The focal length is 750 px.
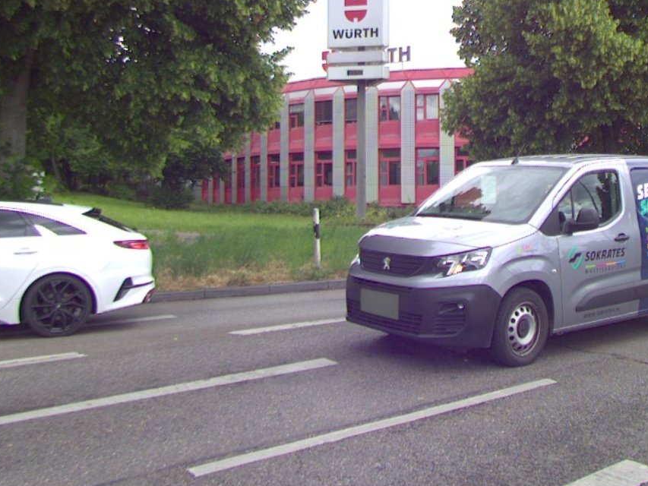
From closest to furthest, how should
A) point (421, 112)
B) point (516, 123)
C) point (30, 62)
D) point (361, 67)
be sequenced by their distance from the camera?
point (30, 62), point (516, 123), point (361, 67), point (421, 112)

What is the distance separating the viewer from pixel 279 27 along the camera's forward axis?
13.0 metres

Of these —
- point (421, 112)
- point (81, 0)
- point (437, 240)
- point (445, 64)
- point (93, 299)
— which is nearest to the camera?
point (437, 240)

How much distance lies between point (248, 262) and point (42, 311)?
535 centimetres

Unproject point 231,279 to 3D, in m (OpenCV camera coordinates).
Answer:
(-1.39, 0.53, 11.85)

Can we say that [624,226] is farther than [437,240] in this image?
Yes

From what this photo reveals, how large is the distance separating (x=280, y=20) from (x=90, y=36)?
3366mm

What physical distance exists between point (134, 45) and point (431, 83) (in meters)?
29.7

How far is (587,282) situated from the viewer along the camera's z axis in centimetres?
661

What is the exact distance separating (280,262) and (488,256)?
7.72 meters

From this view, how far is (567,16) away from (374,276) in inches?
446

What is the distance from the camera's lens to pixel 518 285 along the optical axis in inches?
244

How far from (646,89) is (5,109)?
42.9ft

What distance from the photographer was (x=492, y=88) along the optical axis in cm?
1876

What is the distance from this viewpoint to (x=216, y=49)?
39.9 feet

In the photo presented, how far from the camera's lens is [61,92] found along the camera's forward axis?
13105 mm

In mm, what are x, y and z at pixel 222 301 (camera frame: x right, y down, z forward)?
(-1357, 754, 10614)

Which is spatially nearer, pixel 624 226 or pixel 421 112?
pixel 624 226

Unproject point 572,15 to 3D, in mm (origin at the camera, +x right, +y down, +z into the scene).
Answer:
(5326, -4673, 15428)

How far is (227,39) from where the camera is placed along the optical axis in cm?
1289

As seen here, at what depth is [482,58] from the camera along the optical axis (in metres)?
19.5

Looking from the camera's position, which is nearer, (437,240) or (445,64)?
(437,240)

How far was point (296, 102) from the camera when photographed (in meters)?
44.0
